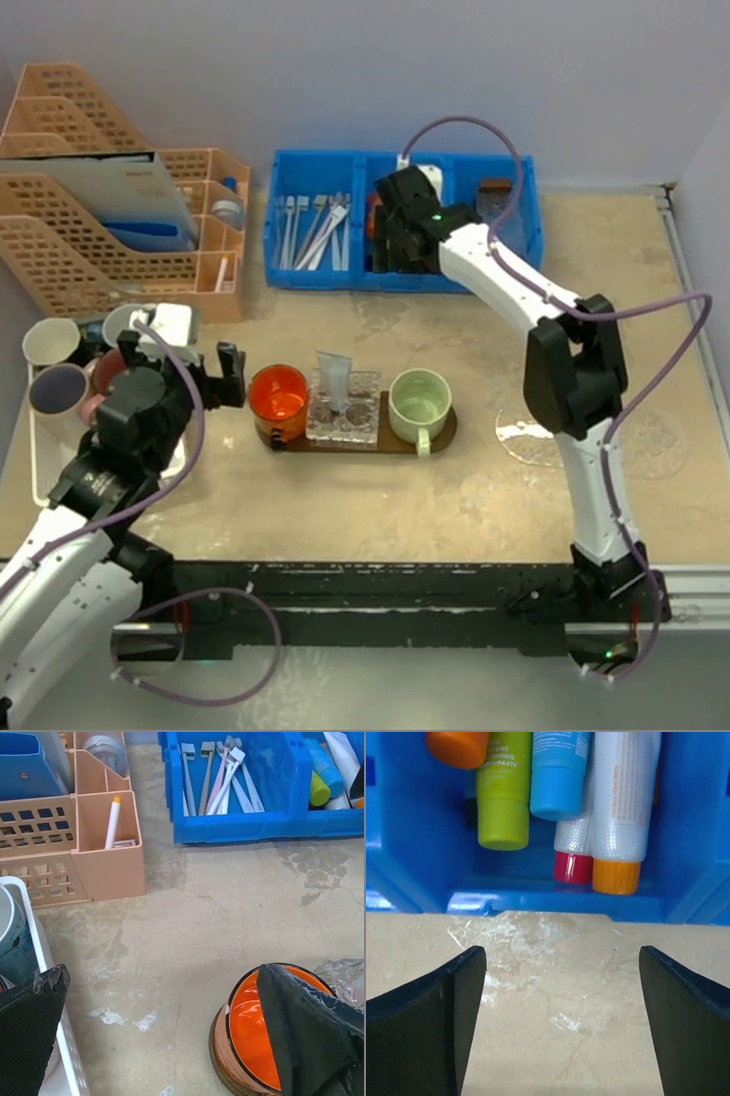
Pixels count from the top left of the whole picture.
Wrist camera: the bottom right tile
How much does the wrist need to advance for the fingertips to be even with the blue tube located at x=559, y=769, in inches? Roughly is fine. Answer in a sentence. Along the tool axis, the blue tube located at x=559, y=769 sits beyond the tool tip by 4 inches.
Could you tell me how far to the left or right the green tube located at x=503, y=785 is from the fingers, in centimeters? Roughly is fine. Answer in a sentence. The left-right offset of the green tube located at x=503, y=785 with respect to the end effector is 3 centimeters left.
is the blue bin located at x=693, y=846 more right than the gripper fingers yes
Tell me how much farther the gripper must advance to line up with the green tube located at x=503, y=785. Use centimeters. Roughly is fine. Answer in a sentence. Counting only the direction the gripper points, the green tube located at x=503, y=785 is ahead of the jaw tips by 8 centimeters.
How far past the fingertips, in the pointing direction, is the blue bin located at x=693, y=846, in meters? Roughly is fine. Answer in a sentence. The remaining forward travel before the fingers are even with the blue bin located at x=693, y=846 is 0.04 meters.
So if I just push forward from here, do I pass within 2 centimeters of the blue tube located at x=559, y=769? no
